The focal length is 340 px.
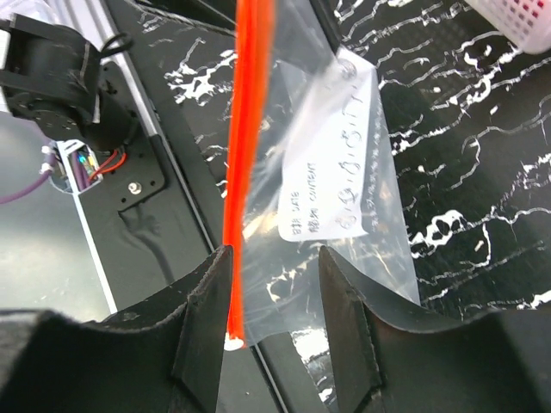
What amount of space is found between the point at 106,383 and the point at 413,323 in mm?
55

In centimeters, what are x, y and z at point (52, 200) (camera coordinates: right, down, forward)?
(-28.2, -1.3, 41.6)

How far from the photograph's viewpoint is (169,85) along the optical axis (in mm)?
422

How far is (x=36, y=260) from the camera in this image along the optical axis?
402mm

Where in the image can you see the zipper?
(244, 128)

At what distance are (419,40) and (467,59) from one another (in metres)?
0.05

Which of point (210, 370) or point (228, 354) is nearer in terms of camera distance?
point (210, 370)

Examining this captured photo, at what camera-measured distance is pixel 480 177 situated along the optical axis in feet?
1.07

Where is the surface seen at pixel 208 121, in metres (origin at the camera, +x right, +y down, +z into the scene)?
(-0.083, -0.105, 0.399)

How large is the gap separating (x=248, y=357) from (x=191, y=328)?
27.7cm

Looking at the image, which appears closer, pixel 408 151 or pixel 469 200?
pixel 469 200

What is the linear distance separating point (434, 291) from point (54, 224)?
0.43 metres

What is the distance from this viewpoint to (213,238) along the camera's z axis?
368 millimetres

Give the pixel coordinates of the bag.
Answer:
[343,156]

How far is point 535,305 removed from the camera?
0.30 metres

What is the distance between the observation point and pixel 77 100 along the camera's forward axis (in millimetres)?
293

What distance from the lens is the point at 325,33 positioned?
119 mm

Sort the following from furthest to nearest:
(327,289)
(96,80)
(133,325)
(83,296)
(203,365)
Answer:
(83,296) > (96,80) > (327,289) > (203,365) > (133,325)

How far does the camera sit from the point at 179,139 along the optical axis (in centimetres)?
40.2
